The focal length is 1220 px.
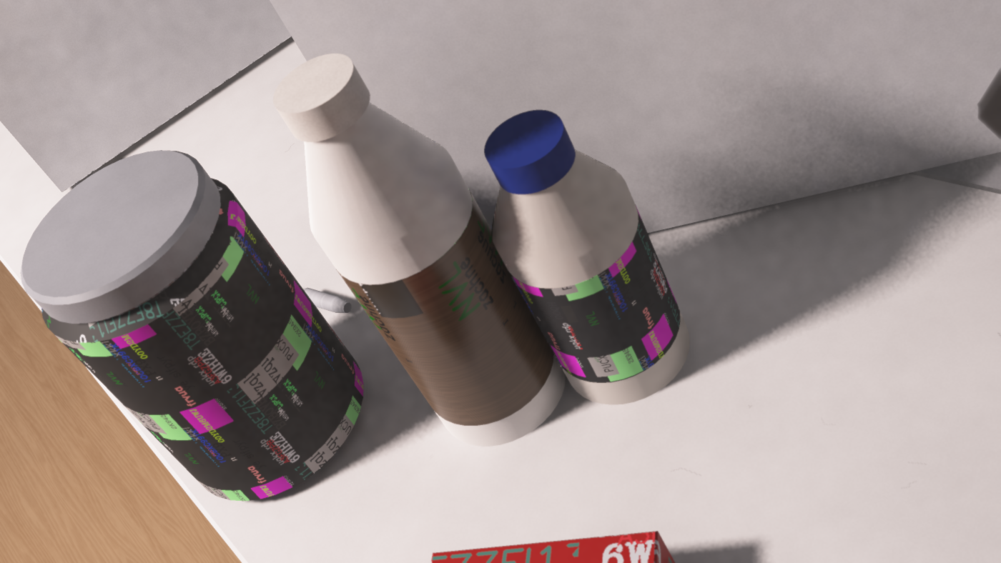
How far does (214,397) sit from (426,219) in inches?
4.88

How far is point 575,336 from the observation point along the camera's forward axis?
46.6 cm

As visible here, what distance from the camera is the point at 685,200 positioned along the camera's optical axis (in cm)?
53.5

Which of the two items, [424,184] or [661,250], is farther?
[661,250]

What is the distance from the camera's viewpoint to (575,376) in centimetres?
49.2

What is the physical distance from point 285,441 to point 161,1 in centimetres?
35.4

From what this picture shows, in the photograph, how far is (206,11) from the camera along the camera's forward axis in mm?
759

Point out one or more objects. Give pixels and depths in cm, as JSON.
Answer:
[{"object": "plug", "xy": [328, 301], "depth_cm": 59.5}]

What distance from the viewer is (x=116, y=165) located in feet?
1.624

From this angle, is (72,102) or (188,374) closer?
(188,374)

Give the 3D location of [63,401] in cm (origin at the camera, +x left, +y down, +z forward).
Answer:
(59.6, 16.4, 166.1)

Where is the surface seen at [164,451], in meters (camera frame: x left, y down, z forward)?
(0.160, 0.081, 0.578)

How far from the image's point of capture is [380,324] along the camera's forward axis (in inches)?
18.14

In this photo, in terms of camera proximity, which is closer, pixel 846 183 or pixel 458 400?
pixel 458 400

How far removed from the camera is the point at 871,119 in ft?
1.628

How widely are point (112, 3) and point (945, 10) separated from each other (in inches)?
19.17

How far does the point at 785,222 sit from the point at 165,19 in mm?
419

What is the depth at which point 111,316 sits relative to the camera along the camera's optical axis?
1.471 ft
